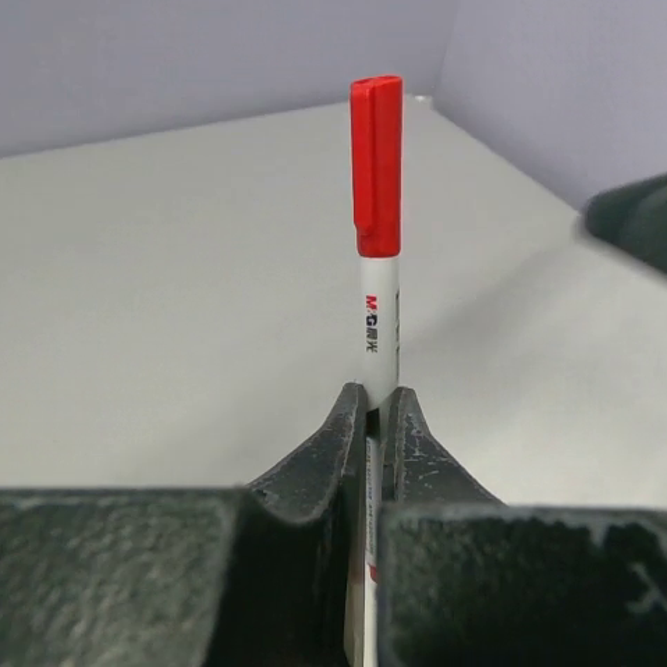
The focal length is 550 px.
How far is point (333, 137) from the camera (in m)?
0.66
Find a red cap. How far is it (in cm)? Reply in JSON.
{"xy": [376, 96], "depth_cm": 12.0}
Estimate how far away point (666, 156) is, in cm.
61.2
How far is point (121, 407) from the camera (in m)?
0.36
